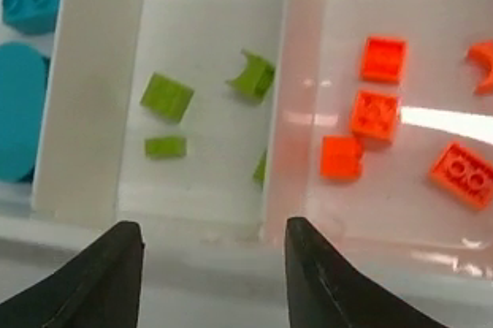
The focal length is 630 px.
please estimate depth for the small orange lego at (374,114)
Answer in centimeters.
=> 23.7 cm
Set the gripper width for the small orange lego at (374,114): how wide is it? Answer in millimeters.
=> 17 mm
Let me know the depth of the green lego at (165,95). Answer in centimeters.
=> 27.0 cm
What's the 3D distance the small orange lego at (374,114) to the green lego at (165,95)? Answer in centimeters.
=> 8.9 cm
